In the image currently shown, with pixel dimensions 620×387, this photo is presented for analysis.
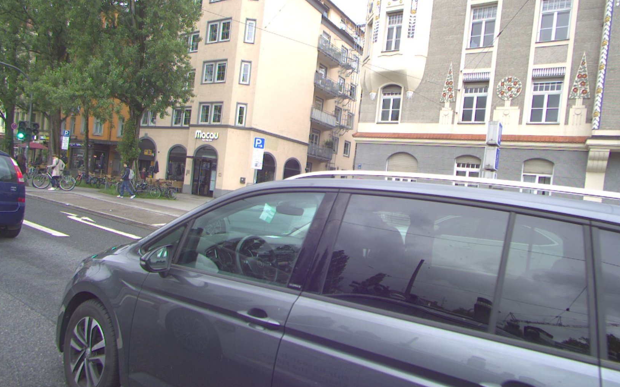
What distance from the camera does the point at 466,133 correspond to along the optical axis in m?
18.8

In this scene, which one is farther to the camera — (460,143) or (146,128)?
(146,128)

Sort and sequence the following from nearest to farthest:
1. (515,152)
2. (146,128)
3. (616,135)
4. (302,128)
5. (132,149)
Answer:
(616,135) < (515,152) < (132,149) < (302,128) < (146,128)

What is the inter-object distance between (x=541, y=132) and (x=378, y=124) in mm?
8392

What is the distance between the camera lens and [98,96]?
18.8 m

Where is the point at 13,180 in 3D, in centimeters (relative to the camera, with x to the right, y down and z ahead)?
(-512, -21, 683)

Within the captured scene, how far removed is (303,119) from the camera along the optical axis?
32.2 metres

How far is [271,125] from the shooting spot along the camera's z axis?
1144 inches

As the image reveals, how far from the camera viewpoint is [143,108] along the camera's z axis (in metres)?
22.1

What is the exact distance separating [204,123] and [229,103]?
2.90 m

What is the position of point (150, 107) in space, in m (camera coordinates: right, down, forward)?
(-8.74, -4.55, 21.22)

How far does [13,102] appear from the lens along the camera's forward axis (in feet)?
88.1

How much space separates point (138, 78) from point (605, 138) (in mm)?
22084

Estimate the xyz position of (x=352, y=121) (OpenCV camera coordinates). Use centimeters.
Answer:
(478, -768, 4144)

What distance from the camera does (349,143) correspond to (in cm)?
4143

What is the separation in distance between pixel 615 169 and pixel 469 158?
6.08 meters

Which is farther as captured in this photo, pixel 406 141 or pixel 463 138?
pixel 406 141

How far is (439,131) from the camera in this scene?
770 inches

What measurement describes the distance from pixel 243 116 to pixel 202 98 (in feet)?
12.6

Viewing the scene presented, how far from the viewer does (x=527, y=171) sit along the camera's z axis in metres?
17.3

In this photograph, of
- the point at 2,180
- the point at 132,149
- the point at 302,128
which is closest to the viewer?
the point at 2,180

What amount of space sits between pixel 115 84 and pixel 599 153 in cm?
2243

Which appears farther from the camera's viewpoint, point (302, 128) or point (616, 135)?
point (302, 128)
